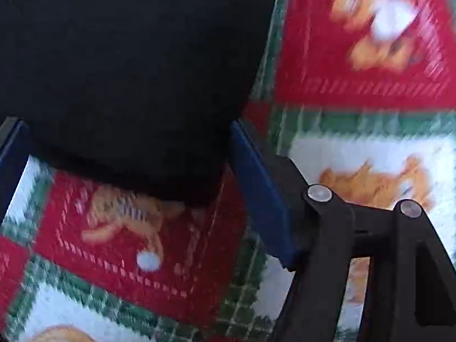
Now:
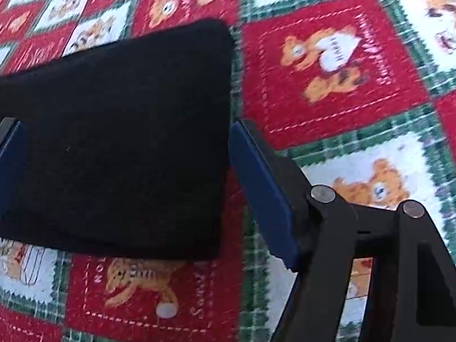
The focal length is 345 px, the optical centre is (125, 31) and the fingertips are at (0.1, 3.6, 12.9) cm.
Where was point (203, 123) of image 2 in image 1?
[236, 53]
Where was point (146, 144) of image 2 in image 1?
[166, 61]
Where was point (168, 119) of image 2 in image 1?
[197, 38]
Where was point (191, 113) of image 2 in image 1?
[225, 39]
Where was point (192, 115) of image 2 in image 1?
[225, 41]
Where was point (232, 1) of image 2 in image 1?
out of view
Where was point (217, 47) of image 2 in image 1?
out of view
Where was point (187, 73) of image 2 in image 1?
out of view
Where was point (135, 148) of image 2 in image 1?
[153, 62]
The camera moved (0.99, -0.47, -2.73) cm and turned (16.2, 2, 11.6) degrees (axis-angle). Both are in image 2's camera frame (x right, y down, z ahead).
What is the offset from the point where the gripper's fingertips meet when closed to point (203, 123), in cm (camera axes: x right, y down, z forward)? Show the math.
In image 1: (236, 53)
Lens distortion: small
Corrected for the turn = (236, 53) rotated by (-16.2, -2, -11.6) degrees = (240, 131)
Shift in x = 240 − 203 = 37 px
Pixels from centre = 240 − 125 = 115 px
Depth = (focal length × move right − pixels from centre × move ahead) / shift = (345 × 0.99 − 115 × (-2.73)) / 37 = (341.55 − (-313.95)) / 37 = 655.5 / 37 = 17.7 cm
Right of the camera ≈ 4.2 cm
Down from the camera ≈ 5.0 cm
From the fingertips = (right, down, depth) − fingertips = (4.2, 5.0, 17.7) − (0.1, 3.6, 12.9) = (4.1, 1.4, 4.8) cm
Between the fingers? no
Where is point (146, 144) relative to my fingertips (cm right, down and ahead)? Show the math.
In image 1: (166, 61)
Lens distortion: small
Corrected for the turn = (166, 61) rotated by (-16.2, -2, -11.6) degrees = (172, 155)
Shift in x = 172 − 146 = 26 px
Pixels from centre = 172 − 125 = 47 px
Depth = (focal length × move right − pixels from centre × move ahead) / shift = (345 × 0.99 − 47 × (-2.73)) / 26 = (341.55 − (-128.31)) / 26 = 469.86 / 26 = 18.1 cm
Right of the camera ≈ 1.2 cm
Down from the camera ≈ 6.2 cm
From the fingertips = (right, down, depth) − fingertips = (1.2, 6.2, 18.1) − (0.1, 3.6, 12.9) = (1.1, 2.6, 5.2) cm
Between the fingers? no
